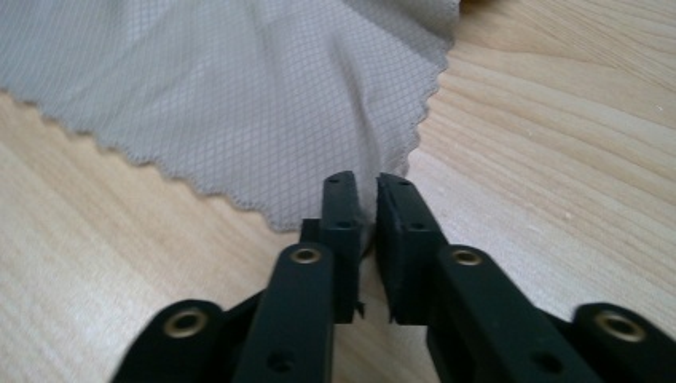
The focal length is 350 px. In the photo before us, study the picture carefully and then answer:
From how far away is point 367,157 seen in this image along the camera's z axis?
0.124 meters

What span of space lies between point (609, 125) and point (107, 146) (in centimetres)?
18.9

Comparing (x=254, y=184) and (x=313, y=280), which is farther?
(x=254, y=184)

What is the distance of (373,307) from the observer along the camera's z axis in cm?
10.2

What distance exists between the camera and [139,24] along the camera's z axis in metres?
0.150

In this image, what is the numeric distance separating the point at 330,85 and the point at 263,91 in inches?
1.04

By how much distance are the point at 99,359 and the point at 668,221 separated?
183 mm

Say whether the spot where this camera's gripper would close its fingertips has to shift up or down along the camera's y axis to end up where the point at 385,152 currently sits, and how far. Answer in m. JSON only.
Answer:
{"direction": "up", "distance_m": 0.021}

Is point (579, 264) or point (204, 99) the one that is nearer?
point (579, 264)

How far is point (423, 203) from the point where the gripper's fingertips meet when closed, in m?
0.032

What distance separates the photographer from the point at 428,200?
4.63 inches

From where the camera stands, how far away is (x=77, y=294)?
10.3 centimetres

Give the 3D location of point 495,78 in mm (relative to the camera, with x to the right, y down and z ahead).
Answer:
(65, -46, 141)

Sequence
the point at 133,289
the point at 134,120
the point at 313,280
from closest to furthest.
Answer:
the point at 313,280
the point at 133,289
the point at 134,120

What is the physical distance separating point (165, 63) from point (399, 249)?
12.5cm

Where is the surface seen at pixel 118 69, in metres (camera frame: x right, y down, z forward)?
(-0.089, -0.049, 0.139)

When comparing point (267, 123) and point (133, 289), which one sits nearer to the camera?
point (133, 289)

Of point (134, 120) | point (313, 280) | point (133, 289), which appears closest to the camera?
point (313, 280)

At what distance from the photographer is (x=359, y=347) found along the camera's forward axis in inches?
3.86

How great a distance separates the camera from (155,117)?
0.130 metres

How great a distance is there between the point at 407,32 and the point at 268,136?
0.258 feet

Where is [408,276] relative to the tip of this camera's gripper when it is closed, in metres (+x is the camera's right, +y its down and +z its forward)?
(0.007, 0.012, -0.038)

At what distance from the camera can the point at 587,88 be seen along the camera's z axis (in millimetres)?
140

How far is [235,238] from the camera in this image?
0.364 ft

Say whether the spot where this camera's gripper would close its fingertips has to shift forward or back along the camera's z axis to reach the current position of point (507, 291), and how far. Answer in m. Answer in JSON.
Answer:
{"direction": "back", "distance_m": 0.053}

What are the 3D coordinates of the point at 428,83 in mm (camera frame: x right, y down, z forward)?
(37, -43, 139)
